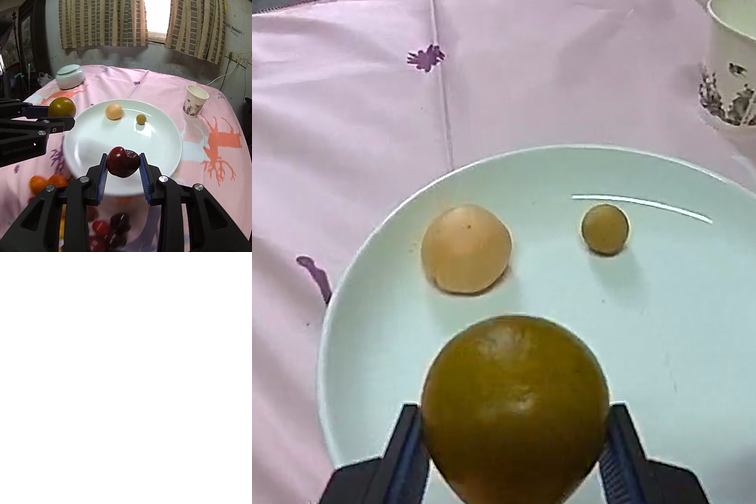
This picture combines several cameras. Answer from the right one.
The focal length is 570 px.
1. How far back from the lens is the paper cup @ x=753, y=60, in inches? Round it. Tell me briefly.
In this image, the depth of the paper cup @ x=753, y=60 is roughly 13 inches.
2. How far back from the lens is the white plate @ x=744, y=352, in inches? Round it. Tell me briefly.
In this image, the depth of the white plate @ x=744, y=352 is roughly 10 inches.
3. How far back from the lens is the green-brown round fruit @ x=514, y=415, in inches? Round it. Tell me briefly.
In this image, the depth of the green-brown round fruit @ x=514, y=415 is roughly 4 inches.
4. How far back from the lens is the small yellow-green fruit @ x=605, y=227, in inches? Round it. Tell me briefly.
In this image, the depth of the small yellow-green fruit @ x=605, y=227 is roughly 11 inches.
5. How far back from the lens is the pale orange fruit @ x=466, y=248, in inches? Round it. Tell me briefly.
In this image, the depth of the pale orange fruit @ x=466, y=248 is roughly 11 inches.
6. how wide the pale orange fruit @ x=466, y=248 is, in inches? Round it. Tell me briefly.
The estimated width of the pale orange fruit @ x=466, y=248 is 2 inches.
